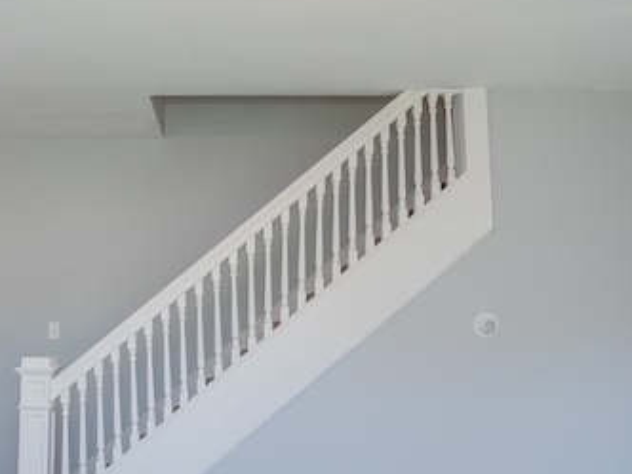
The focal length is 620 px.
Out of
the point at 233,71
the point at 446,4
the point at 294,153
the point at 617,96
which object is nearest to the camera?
the point at 446,4

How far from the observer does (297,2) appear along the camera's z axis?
228 centimetres

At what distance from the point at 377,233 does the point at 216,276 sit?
0.96m

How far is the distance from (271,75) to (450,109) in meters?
0.98

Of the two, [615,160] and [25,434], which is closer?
[25,434]

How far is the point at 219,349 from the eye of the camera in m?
3.03

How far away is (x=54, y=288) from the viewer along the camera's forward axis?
3805mm

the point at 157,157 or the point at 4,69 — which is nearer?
the point at 4,69

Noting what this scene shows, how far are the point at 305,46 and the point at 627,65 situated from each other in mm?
1476

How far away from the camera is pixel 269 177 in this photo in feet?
13.3

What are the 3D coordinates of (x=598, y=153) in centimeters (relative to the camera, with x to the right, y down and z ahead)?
(138, -40, 337)

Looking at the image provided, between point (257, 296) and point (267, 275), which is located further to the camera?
point (257, 296)

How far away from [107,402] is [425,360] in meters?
1.89

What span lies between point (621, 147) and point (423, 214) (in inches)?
41.7

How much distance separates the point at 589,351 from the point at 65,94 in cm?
290

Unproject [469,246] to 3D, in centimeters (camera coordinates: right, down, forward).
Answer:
(73, 6, 319)

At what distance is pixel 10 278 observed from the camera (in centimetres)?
377

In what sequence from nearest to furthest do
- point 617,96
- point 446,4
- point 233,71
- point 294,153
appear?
point 446,4 → point 233,71 → point 617,96 → point 294,153

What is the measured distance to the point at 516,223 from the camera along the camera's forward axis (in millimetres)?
3266

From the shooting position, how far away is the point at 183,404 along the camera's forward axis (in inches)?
115

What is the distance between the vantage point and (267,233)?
3085 millimetres

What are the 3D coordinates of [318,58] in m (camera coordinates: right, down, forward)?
(0.00, -0.77, 2.78)

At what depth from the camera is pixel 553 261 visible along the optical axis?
129 inches
